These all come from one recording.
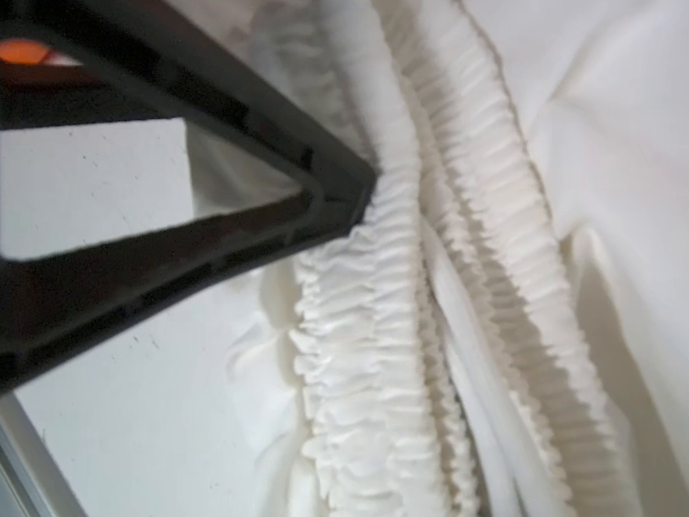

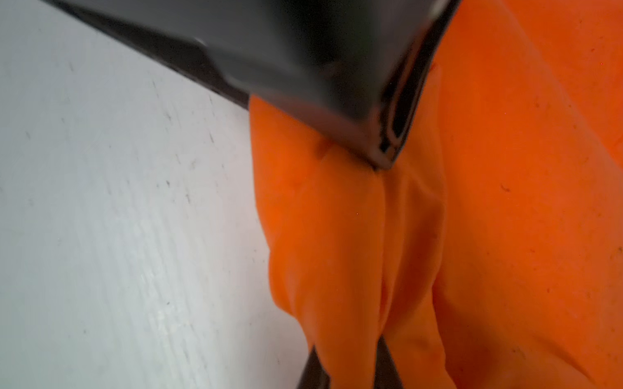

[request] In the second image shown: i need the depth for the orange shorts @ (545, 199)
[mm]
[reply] about 140 millimeters
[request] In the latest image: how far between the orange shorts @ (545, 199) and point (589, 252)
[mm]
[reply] about 42 millimeters
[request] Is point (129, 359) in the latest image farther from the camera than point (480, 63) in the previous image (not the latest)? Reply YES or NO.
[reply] YES
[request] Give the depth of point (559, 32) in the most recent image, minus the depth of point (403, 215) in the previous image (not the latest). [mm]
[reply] 56 millimeters
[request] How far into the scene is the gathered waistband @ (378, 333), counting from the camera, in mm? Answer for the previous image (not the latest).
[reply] about 99 millimeters
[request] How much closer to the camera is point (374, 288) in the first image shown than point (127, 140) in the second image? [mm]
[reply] 28 millimeters
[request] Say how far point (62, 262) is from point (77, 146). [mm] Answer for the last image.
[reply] about 44 millimeters
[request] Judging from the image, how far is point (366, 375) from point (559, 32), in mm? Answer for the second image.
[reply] about 211 millimeters
